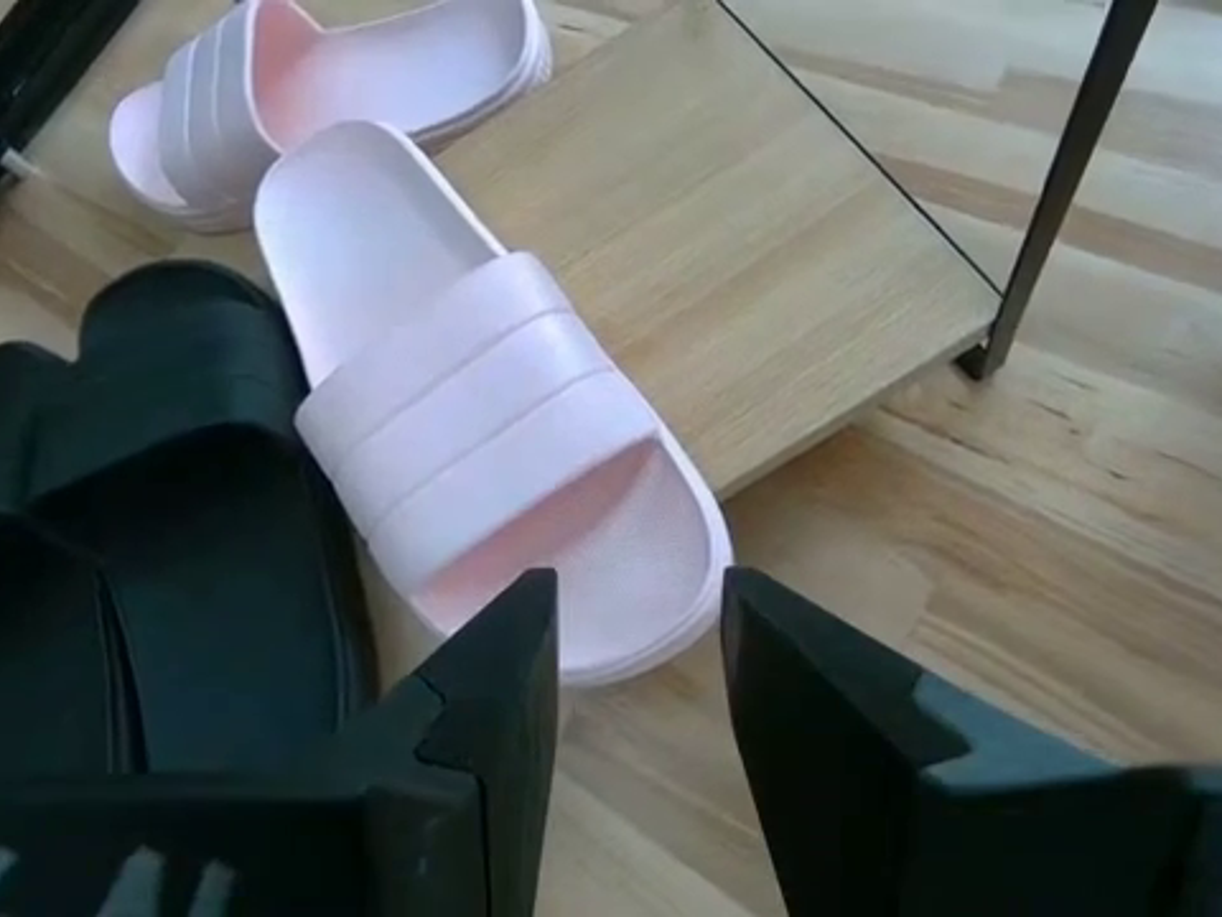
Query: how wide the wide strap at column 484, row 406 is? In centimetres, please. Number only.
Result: 9.2
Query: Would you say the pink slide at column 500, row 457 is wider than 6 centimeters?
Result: Yes
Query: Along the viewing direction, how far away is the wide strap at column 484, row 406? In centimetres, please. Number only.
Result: 24.2
